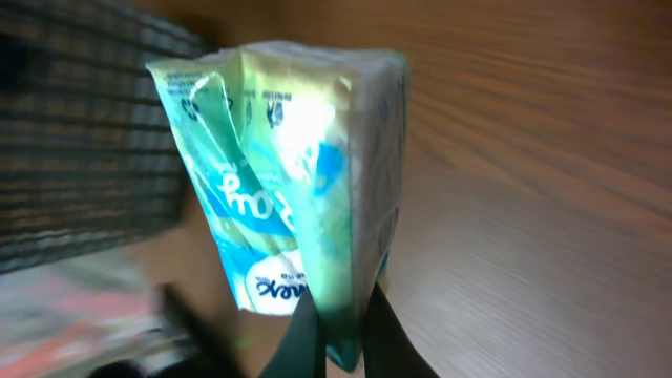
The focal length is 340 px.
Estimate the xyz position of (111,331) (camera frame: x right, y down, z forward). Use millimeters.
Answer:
(-656, 426, 1000)

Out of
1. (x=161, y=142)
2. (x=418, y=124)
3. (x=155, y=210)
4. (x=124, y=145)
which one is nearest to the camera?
(x=418, y=124)

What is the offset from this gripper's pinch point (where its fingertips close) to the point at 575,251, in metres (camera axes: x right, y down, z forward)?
(0.161, 0.008, 0.129)

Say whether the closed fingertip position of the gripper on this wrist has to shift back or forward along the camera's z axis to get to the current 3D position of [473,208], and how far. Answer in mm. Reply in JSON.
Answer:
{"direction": "forward", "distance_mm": 173}

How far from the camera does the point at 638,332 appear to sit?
0.668 feet

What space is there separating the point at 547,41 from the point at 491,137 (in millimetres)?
73

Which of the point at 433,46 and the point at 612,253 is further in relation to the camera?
the point at 433,46

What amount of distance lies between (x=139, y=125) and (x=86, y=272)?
2.163ft

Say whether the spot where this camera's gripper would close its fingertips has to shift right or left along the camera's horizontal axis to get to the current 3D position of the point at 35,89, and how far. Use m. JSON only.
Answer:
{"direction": "left", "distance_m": 0.321}

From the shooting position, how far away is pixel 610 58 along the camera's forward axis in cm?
21.1

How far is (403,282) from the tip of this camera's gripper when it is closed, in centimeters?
23.0

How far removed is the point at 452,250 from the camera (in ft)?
0.918

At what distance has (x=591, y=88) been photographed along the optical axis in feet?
0.714

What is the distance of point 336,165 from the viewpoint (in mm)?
66

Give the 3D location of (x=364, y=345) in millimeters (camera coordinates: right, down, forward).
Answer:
(7, 34, 73)

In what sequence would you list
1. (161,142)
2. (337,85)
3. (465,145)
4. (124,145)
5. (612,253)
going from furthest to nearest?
(161,142), (124,145), (465,145), (612,253), (337,85)

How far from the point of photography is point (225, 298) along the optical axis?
1.677 ft

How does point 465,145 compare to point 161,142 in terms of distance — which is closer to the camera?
point 465,145

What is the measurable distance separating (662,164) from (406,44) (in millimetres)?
202

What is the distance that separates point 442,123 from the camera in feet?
0.935

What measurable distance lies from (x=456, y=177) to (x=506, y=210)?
1.79 inches

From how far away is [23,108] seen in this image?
36.3cm

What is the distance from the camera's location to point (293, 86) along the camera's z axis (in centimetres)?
6.4

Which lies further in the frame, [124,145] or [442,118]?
[124,145]

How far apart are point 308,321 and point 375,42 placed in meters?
0.312

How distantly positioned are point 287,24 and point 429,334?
374mm

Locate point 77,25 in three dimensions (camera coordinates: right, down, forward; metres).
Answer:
(-0.281, -0.178, 0.371)
